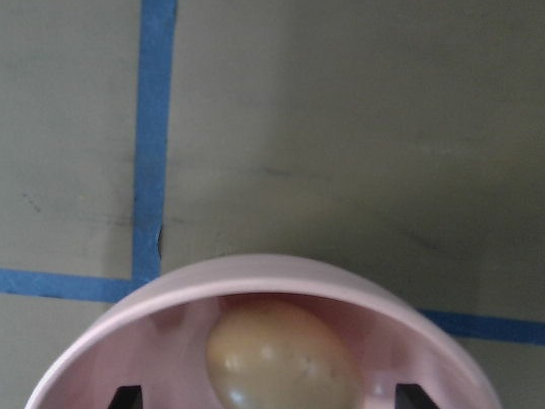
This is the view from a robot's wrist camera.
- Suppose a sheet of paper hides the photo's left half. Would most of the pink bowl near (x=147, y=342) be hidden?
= yes
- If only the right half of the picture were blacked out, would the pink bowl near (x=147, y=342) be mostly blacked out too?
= no
